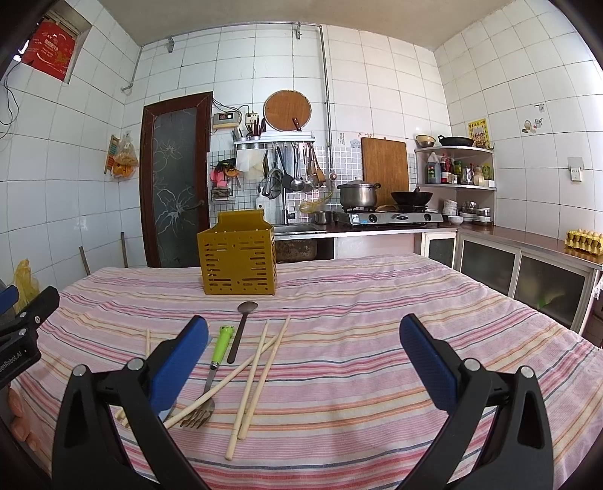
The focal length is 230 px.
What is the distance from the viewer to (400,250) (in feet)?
4.472

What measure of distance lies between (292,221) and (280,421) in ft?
5.056

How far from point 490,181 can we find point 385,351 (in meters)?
1.923

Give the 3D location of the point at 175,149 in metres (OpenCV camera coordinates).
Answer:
(-1.016, -0.781, 1.541)

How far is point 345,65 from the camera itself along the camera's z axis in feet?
5.126

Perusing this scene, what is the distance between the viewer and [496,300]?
295 mm

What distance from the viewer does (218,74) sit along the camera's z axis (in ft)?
4.730

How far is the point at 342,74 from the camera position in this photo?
1578mm

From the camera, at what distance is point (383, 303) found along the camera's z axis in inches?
14.66

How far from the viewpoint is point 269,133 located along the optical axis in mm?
1566

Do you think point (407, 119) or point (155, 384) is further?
point (407, 119)

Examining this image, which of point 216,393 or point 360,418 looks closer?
point 360,418

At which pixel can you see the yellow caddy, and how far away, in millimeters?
(239, 259), 443 millimeters

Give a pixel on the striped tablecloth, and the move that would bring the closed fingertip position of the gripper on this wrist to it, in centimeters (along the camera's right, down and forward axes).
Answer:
(377, 339), offset (9.6, 8.3, 14.6)

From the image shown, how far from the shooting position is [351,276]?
1.678ft

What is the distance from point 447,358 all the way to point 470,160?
221.1cm

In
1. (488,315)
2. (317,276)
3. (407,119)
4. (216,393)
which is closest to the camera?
(216,393)

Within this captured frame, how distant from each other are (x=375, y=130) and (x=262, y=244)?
5.743 ft

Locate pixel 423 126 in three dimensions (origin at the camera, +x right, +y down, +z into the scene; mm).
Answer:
(1138, -1142, 1763)
